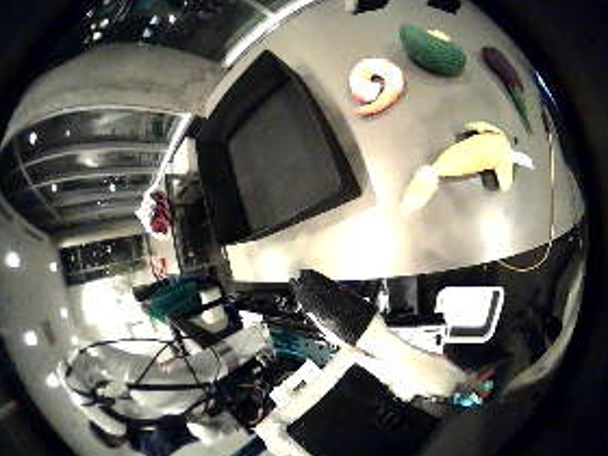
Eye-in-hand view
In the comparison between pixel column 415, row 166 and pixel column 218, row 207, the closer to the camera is pixel column 415, row 166.
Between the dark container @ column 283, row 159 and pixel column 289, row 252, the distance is 26.2 centimetres.
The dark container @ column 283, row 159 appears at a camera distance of 42.9 centimetres.
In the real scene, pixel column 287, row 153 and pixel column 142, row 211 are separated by 171.4 centimetres, point to point.
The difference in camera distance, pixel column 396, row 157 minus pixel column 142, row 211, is -85.9 centimetres.
